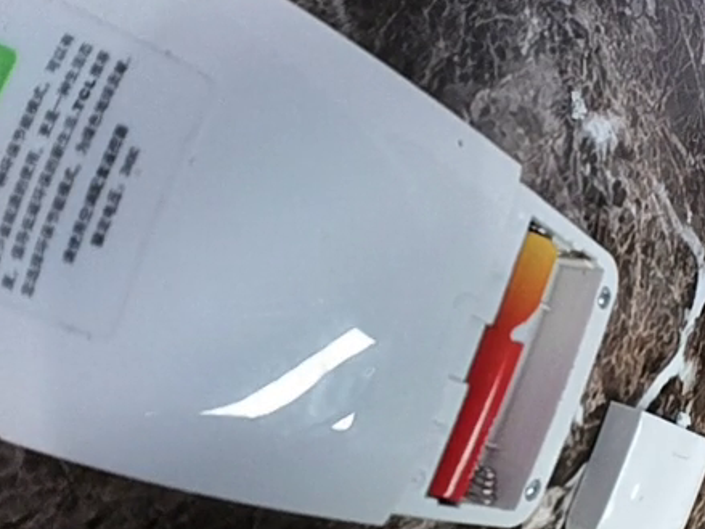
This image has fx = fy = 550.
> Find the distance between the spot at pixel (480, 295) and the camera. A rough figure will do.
7 centimetres
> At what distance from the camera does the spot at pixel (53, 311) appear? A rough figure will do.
5 centimetres
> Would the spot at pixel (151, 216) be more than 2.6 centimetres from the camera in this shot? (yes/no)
yes
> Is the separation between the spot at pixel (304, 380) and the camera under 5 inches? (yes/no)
yes
